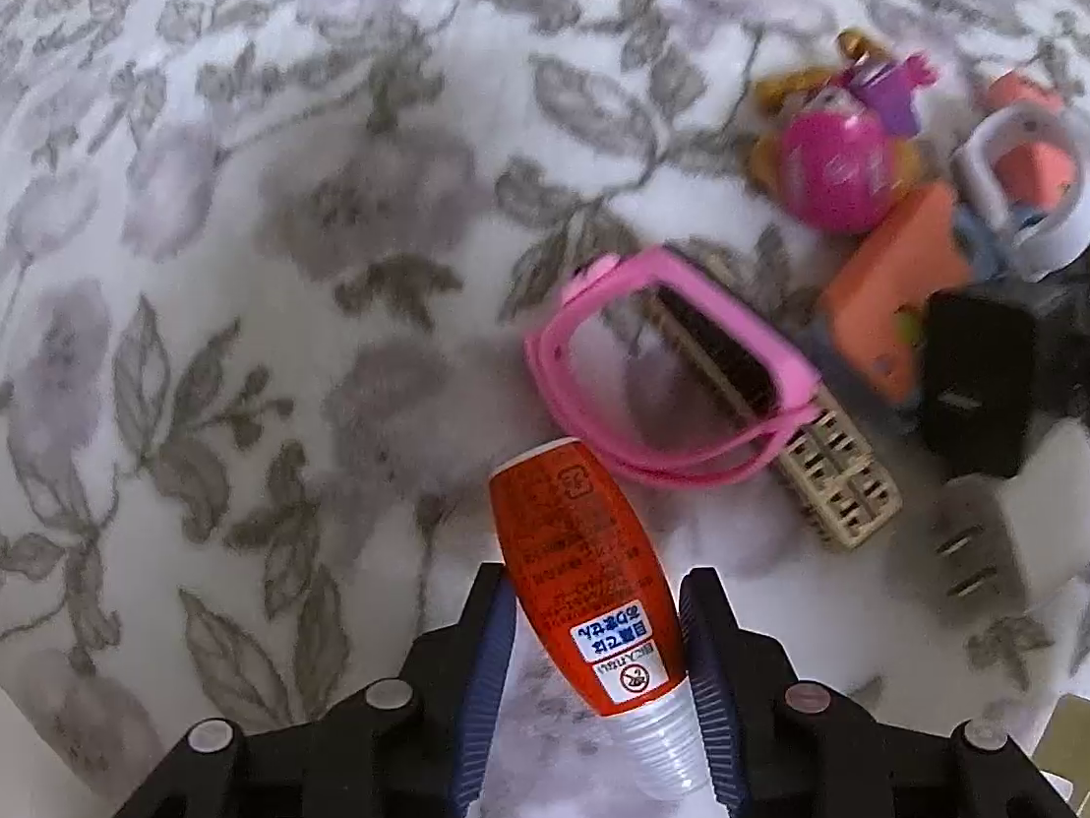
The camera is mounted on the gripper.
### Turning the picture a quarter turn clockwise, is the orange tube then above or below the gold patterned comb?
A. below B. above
B

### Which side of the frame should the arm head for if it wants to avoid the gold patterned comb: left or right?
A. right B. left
B

